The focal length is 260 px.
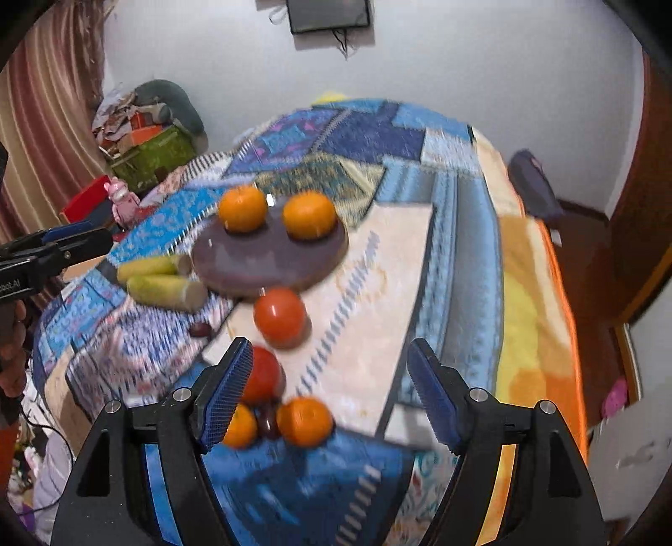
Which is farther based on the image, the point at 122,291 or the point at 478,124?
the point at 478,124

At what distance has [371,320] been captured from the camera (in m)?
0.232

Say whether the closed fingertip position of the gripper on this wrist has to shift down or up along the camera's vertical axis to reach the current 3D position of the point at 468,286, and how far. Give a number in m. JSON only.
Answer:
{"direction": "up", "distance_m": 0.029}

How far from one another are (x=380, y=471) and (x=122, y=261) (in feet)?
1.549

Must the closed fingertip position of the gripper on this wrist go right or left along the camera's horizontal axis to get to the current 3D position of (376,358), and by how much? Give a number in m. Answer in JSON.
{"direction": "right", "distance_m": 0.038}

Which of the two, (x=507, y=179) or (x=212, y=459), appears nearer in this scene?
(x=212, y=459)

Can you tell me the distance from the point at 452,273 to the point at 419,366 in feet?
0.577

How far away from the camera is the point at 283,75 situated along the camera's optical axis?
1.096 metres

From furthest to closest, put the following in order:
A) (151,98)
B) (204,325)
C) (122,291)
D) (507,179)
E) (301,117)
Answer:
(151,98) > (301,117) > (507,179) > (122,291) > (204,325)

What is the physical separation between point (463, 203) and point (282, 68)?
4.430ft

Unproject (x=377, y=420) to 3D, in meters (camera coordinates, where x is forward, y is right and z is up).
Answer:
(0.170, 0.036, -0.106)

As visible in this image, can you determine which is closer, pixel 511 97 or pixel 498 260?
pixel 498 260

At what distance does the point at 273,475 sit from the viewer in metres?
0.140

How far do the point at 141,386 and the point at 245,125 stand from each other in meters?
1.622

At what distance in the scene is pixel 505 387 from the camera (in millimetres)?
166

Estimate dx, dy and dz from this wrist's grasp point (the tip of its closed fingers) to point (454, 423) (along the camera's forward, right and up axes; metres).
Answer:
(-0.067, 0.037, -0.007)

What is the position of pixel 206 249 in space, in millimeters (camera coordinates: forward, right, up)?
(308, -157, 38)

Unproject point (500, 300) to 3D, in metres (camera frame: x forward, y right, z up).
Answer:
(0.209, 0.165, -0.021)

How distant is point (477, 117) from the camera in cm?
105.2

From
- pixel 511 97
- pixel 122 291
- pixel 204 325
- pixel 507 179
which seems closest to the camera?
pixel 204 325

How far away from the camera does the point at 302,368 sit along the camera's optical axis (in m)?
0.206

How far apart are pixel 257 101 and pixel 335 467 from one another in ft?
5.427

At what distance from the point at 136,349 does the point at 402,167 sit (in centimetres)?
48.1

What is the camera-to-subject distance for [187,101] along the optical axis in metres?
1.167

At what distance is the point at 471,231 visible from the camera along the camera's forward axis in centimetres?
26.2

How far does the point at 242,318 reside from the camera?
0.245 m

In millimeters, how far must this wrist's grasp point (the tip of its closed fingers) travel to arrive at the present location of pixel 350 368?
84
